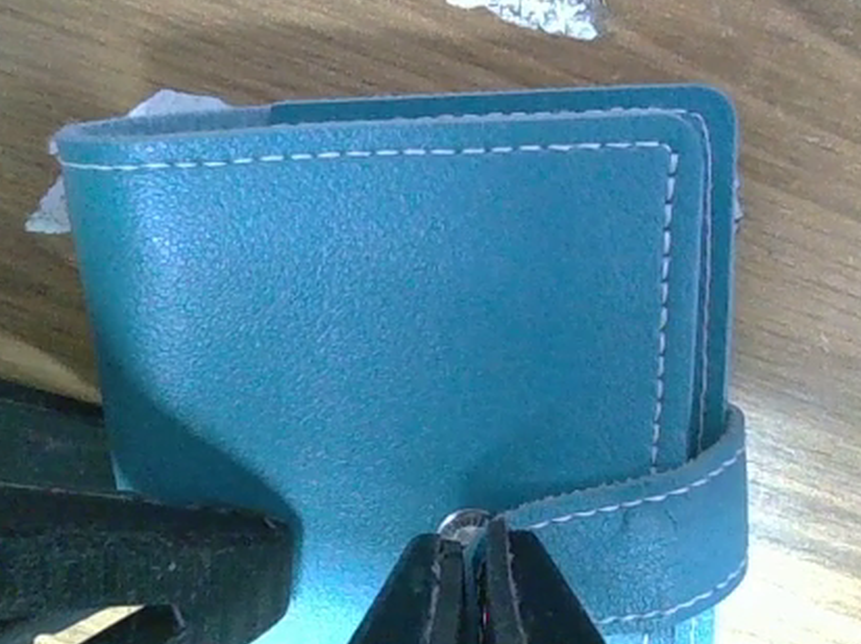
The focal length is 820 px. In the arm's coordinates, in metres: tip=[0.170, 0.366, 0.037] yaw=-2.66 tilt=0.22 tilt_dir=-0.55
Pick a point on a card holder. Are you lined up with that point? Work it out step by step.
Card holder: at (407, 317)
Going straight down, the gripper lands at: (476, 579)
Error right in the picture ~ -0.009 m
Error up in the picture ~ 0.031 m
Picture right, in the arm's axes = (cos(yaw), sin(yaw)) = (cos(-2.66), sin(-2.66)) = (-0.886, -0.463)
Picture up, in the arm's axes = (-sin(yaw), cos(yaw)) = (0.463, -0.886)
Move = error right * picture right + error up * picture up = -0.009 * (-0.886, -0.463) + 0.031 * (0.463, -0.886) = (0.022, -0.023) m
New position = tip + move = (0.170, 0.366) + (0.022, -0.023) = (0.192, 0.343) m
Distance to move = sqrt(0.022**2 + (-0.023)**2) = 0.032 m
Lined up (within 0.02 m)? 0.032 >= 0.02, so no
